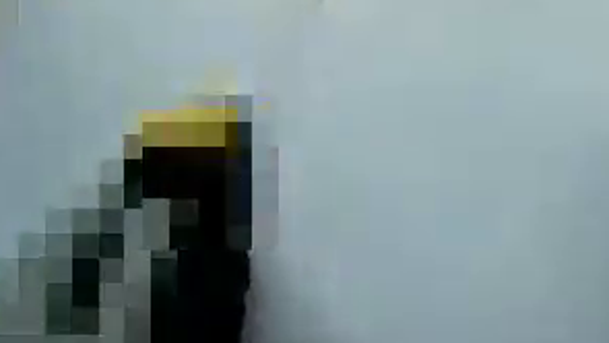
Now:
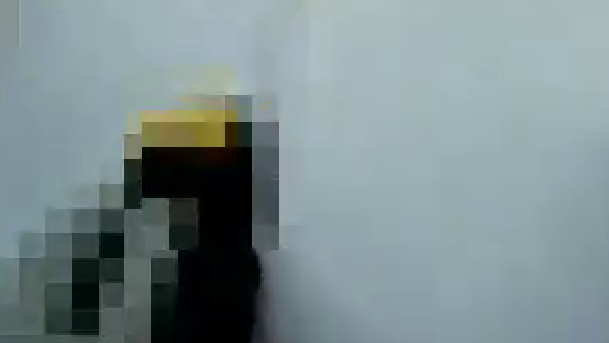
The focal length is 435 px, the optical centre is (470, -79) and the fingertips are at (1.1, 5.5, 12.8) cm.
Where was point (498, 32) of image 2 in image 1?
[508, 47]
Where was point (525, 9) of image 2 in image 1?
[533, 26]
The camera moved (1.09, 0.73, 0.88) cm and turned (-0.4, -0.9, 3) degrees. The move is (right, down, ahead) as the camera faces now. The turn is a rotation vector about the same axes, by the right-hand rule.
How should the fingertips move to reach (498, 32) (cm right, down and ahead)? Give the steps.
Match in image 1: (508, 47)
Lens distortion: too large to triangulate
Depth by eye ≈ 15.1 cm
Right of the camera = (x - centre x) × depth / focal length = (498 - 470) × 15.1 / 435 = 1.0 cm
Down from the camera = (y - centre y) × depth / focal length = (32 - (-79)) × 15.1 / 435 = 3.9 cm
From the fingertips = (right, down, depth) - fingertips = (1.0, 3.9, 15.1) - (1.1, 5.5, 12.8) = (-0.1, -1.6, 2.3) cm
If I closed now, would that point be between the fingertips? no
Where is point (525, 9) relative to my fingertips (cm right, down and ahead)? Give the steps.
Match in image 1: (533, 26)
Lens distortion: too large to triangulate
Depth by eye ≈ 16.2 cm
Right of the camera = (x - centre x) × depth / focal length = (525 - 470) × 16.2 / 435 = 2.0 cm
Down from the camera = (y - centre y) × depth / focal length = (9 - (-79)) × 16.2 / 435 = 3.3 cm
From the fingertips = (right, down, depth) - fingertips = (2.0, 3.3, 16.2) - (1.1, 5.5, 12.8) = (0.9, -2.2, 3.4) cm
If I closed now, would that point be between the fingertips? no
